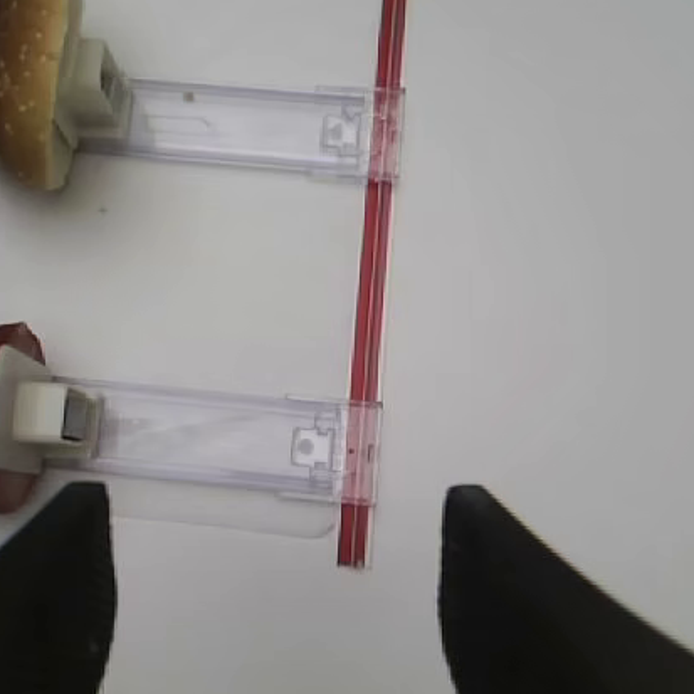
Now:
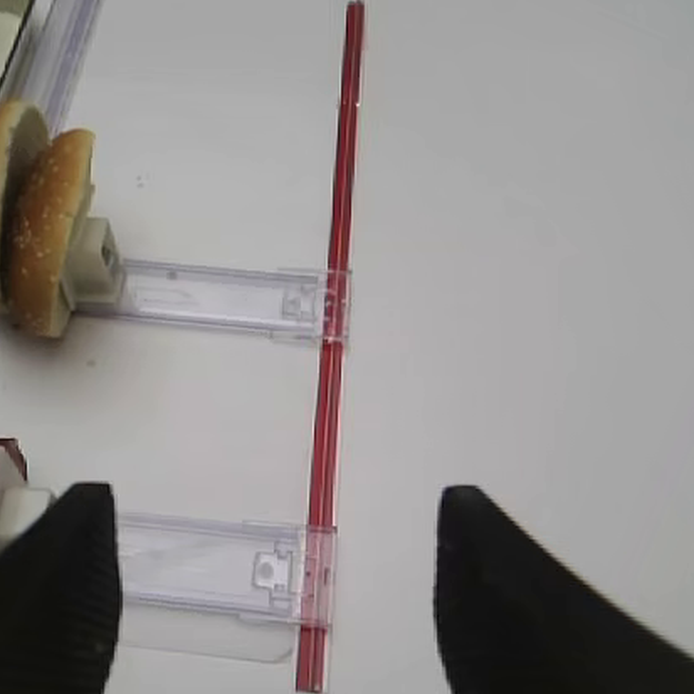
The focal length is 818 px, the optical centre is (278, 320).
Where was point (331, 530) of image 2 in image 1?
[376, 405]
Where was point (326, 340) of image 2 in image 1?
[373, 179]
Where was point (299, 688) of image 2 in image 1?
[341, 562]
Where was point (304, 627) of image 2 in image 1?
[347, 504]
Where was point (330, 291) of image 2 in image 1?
[378, 116]
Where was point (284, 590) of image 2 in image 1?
[325, 468]
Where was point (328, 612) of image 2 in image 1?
[372, 489]
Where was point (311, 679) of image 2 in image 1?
[354, 555]
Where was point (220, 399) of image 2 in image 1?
[251, 252]
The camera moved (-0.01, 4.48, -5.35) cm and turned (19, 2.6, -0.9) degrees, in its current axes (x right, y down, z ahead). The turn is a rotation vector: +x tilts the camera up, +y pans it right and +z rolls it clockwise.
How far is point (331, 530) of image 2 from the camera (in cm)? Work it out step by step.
Match in image 1: (376, 405)
Lens distortion: small
Without the rotation = (376, 405) rotated by (-19, -2.6, 0.9) degrees = (342, 701)
Disparity in y = 701 - 530 = 171 px
Pixels from centre = 701 - 320 = 381 px
Depth = (focal length × move down - pixels from centre × move ahead) / disparity = (818 × 4.48 - 381 × (-5.35)) / 171 = (3664.64 - (-2038.35)) / 171 = 5702.99 / 171 = 33.4 cm
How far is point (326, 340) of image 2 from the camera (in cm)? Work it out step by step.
Match in image 1: (373, 179)
Lens distortion: small
Without the rotation = (373, 179) rotated by (-19, -2.6, 0.9) degrees = (335, 454)
Disparity in y = 454 - 340 = 114 px
Pixels from centre = 454 - 320 = 134 px
Depth = (focal length × move down - pixels from centre × move ahead) / disparity = (818 × 4.48 - 134 × (-5.35)) / 114 = (3664.64 - (-716.9)) / 114 = 4381.54 / 114 = 38.4 cm
